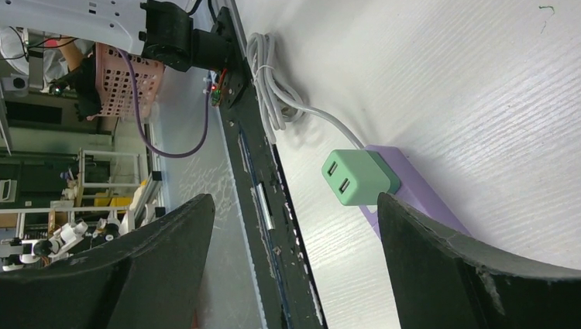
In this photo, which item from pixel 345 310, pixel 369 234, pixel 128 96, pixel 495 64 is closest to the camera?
pixel 495 64

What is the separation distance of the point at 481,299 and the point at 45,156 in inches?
230.87

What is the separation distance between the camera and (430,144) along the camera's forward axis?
26.9cm

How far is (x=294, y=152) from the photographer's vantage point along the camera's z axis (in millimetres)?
423

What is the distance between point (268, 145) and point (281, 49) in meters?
0.14

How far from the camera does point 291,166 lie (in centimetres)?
42.6

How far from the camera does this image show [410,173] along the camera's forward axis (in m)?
0.27

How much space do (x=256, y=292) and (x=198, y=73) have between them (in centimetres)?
47.3

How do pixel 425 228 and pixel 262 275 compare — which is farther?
pixel 262 275

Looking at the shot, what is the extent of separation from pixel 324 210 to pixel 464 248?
0.29 m

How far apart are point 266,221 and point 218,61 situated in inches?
11.19

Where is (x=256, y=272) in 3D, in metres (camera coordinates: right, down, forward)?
(-0.049, 0.153, 0.477)

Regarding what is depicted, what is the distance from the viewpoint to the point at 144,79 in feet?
3.12

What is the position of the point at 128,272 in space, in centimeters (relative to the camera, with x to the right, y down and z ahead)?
(-3.6, 2.4, 7.6)

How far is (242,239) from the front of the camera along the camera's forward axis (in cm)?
51.6

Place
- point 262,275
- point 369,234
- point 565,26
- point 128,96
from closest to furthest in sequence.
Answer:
1. point 565,26
2. point 369,234
3. point 262,275
4. point 128,96

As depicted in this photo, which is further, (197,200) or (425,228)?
(197,200)

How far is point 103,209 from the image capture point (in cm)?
418.6

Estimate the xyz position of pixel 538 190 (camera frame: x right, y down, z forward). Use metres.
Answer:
(0.156, 0.016, 0.206)

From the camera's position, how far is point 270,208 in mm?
463

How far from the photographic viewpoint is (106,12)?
45.6cm

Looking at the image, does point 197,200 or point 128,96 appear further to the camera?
point 128,96

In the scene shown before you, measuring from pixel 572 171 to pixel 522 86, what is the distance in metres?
0.06
